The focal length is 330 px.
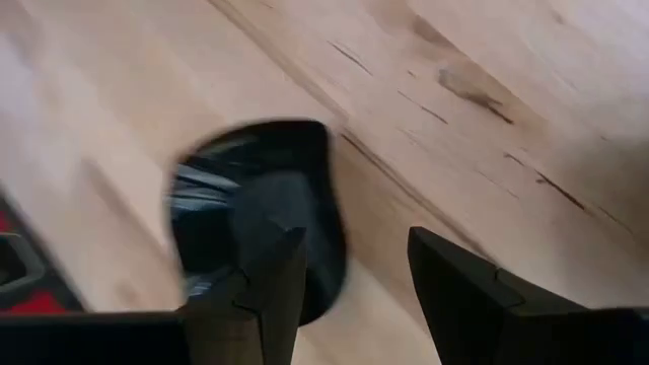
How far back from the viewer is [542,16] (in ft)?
0.345

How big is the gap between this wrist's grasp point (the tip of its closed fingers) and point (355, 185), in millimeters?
35

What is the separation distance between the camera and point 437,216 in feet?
0.419

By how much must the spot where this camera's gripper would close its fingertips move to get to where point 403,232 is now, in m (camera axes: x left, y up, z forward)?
(-0.019, -0.002, 0.025)

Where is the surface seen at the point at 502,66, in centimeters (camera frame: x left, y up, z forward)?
(-5.9, 4.0, 11.2)

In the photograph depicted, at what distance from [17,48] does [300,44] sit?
0.714 ft

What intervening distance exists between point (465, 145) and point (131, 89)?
178mm

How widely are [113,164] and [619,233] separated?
247mm

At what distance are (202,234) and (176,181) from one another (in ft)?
0.086

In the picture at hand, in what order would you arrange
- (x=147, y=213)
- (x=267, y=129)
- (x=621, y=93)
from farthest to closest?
(x=147, y=213) → (x=267, y=129) → (x=621, y=93)

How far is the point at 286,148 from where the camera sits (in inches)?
5.21

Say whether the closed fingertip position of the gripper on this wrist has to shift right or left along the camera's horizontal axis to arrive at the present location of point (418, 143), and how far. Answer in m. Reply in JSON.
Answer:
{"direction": "right", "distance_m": 0.023}

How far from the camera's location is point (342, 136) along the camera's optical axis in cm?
13.9

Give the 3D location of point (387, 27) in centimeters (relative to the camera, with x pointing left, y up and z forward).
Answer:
(-2.2, 5.9, 12.5)

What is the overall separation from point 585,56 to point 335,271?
11.1 cm

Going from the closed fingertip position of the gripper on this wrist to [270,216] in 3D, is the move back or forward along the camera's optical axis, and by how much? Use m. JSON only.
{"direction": "forward", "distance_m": 0.026}

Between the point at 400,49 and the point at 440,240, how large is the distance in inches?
2.91

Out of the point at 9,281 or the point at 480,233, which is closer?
the point at 480,233

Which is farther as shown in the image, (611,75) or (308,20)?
(308,20)

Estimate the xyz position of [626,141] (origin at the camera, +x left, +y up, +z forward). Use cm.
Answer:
(-9.2, 1.3, 10.1)

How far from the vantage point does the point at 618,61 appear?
0.326 ft

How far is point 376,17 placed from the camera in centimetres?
12.6

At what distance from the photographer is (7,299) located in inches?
8.26

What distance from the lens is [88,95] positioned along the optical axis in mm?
199

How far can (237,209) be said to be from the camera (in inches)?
5.49

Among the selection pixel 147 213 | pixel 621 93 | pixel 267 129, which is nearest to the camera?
pixel 621 93

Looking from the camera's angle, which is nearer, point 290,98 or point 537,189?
point 537,189
